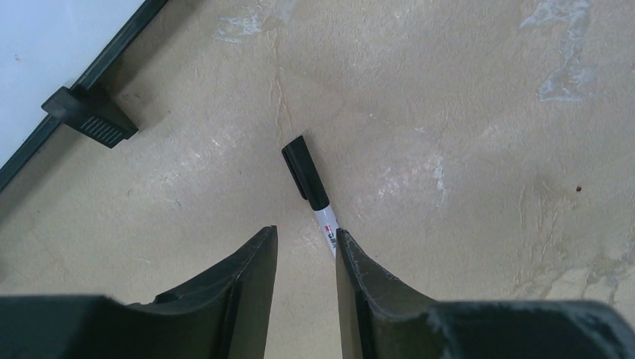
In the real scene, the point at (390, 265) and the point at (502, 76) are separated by 0.12 m, point to point.
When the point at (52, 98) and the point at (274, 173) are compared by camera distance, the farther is the point at (274, 173).
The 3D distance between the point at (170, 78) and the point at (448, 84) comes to 0.15 m.
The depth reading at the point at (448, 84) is 0.17 m.
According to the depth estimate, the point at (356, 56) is 0.16 m from the camera.
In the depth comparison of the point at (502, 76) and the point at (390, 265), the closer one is the point at (502, 76).
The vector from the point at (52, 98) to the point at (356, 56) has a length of 0.14 m.
